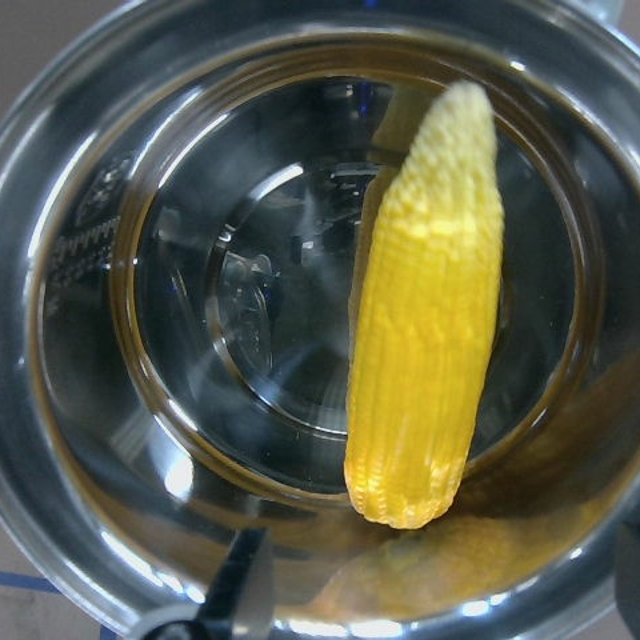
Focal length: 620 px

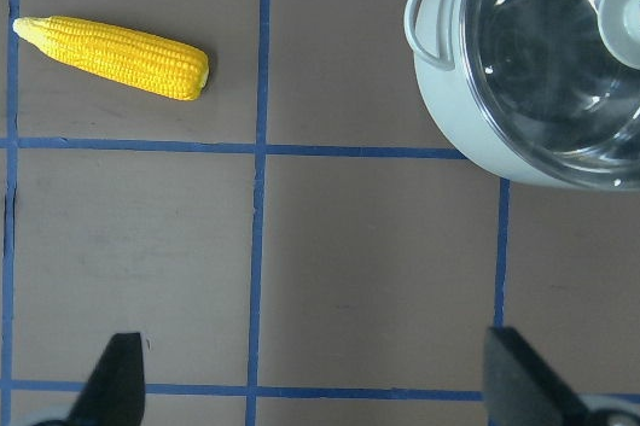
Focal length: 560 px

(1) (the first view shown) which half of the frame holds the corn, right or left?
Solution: right
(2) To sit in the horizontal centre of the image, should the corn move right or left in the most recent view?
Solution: right
